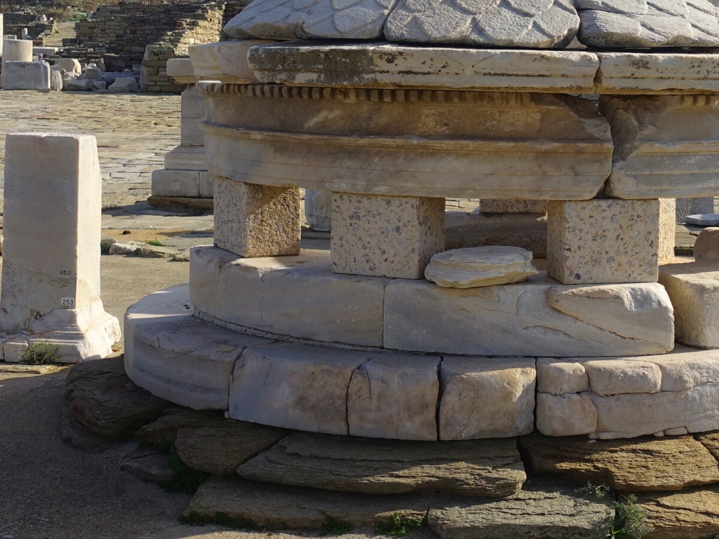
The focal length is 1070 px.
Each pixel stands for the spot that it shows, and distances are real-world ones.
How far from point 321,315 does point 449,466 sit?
31.2 inches

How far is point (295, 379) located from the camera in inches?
152

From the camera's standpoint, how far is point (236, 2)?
27.2 m

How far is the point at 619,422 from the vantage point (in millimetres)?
3658

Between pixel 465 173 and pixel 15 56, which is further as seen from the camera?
pixel 15 56

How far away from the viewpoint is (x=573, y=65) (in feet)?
11.6

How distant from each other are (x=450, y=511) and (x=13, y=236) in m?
3.11

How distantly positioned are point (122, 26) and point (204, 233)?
20.3m

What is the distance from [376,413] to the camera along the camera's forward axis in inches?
147

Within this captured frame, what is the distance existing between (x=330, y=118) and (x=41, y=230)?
2211mm

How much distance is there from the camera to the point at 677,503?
345cm

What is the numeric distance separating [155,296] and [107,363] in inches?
14.1

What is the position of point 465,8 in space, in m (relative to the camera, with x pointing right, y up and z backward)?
(0.38, 0.93, -3.76)

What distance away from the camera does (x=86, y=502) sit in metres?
3.84

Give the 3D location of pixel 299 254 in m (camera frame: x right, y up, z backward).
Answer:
(-0.25, 0.06, -4.57)

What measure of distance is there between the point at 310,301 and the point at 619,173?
1.24 meters

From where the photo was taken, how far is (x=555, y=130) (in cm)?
376

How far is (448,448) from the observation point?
3.70 metres

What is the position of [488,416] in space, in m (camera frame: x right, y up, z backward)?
(0.45, -0.51, -3.69)

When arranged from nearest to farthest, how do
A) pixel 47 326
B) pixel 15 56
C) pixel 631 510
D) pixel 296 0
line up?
pixel 631 510
pixel 296 0
pixel 47 326
pixel 15 56

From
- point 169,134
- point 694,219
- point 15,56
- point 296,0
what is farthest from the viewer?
point 15,56

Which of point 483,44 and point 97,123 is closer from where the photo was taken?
point 483,44

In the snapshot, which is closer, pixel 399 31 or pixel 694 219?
pixel 399 31
